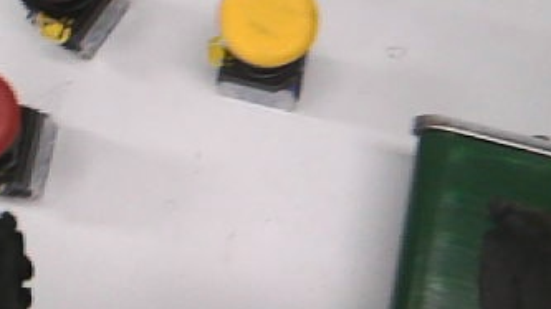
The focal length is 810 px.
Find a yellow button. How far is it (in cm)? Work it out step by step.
Position in the image: (268, 12)
Edge pixels: (220, 19), (316, 19)
Span in pixels = 316 - 220 = 96 px
Actual span ≈ 3.6 cm
Distance from the camera = focal length · actual span / span in pixels = 810 · 3.6 / 96 = 30.4 cm
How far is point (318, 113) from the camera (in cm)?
36.5
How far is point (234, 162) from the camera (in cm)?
35.7
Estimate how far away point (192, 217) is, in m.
0.35
